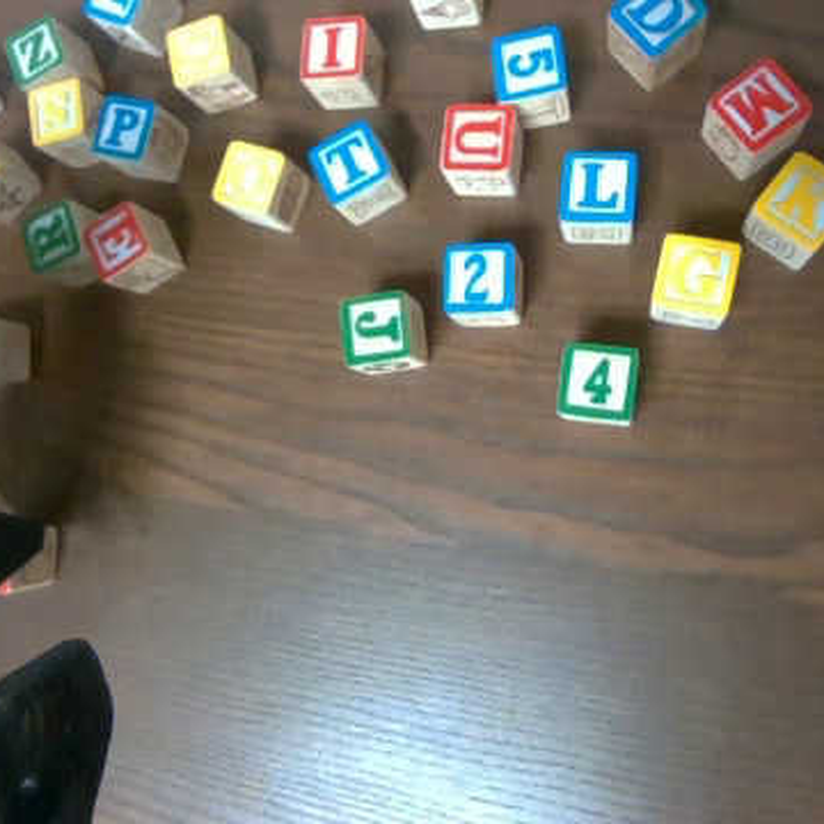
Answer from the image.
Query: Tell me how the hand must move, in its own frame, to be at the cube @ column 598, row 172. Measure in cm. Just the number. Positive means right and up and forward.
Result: 5.7, 3.2, 24.9
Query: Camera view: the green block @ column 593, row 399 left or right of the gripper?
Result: right
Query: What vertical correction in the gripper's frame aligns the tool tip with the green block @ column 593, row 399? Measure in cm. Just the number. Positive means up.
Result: -5.0
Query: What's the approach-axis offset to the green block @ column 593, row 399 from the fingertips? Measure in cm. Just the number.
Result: 20.4
